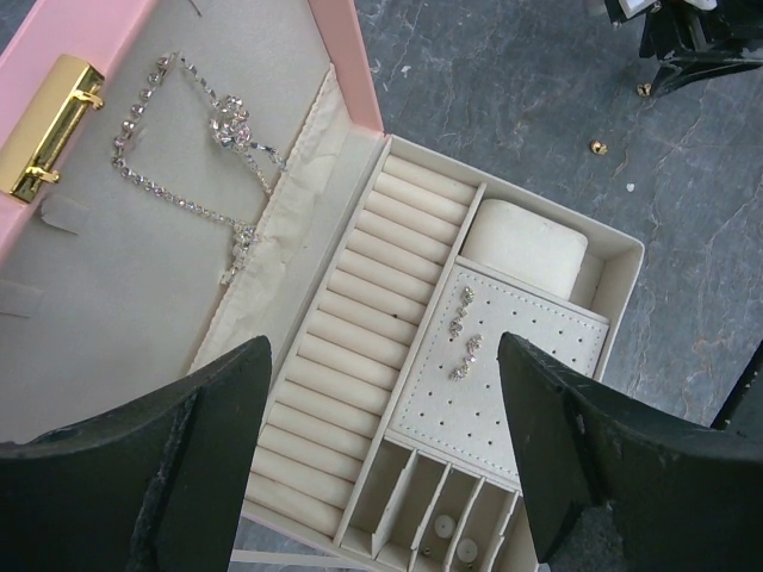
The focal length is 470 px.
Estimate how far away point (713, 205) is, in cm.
37.3
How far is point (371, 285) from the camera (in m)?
0.276
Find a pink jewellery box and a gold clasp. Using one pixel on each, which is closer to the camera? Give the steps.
Pink jewellery box: pixel (390, 479), depth ≈ 25.8 cm
Gold clasp: pixel (73, 84), depth ≈ 9.5 cm
Comparison: 9.5 < 25.8
Answer: gold clasp
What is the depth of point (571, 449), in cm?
9.0
